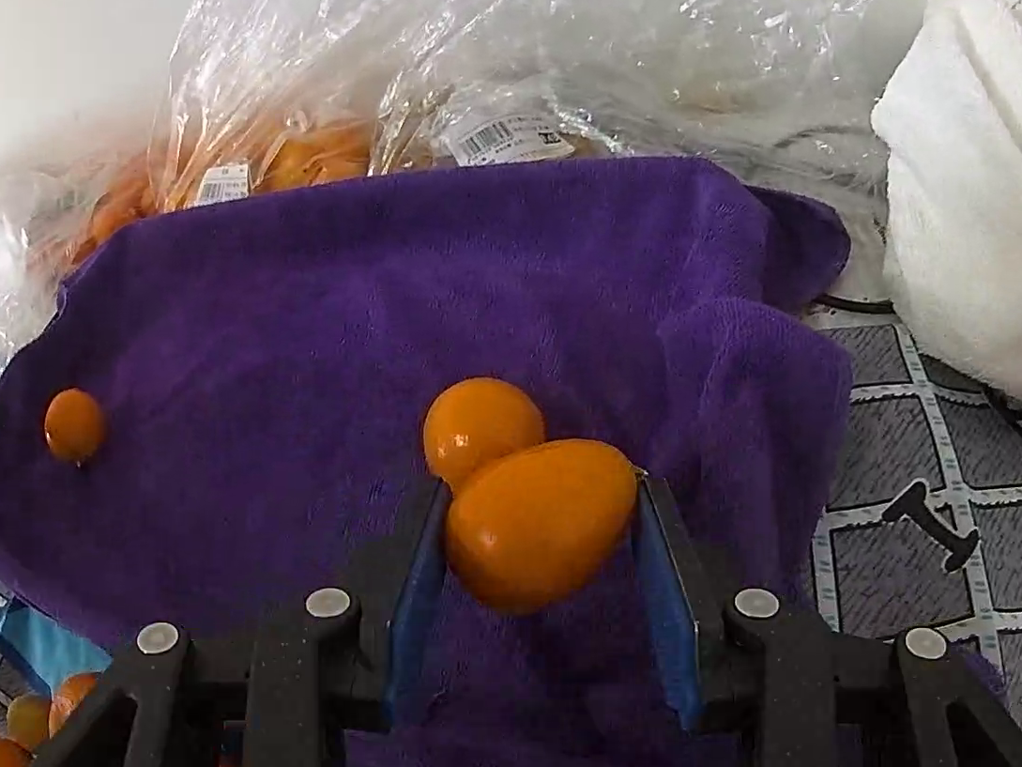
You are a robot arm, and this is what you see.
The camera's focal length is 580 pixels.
> How far does the towel near (266, 349) sit from the oval orange fruit near (542, 514), in meters? Number only.
0.169
> what depth is the oval orange fruit near (542, 514) at
Answer in meters. Number only.
0.102
> What does the oval orange fruit near (542, 514) measure across, in meters? Number only.
0.040
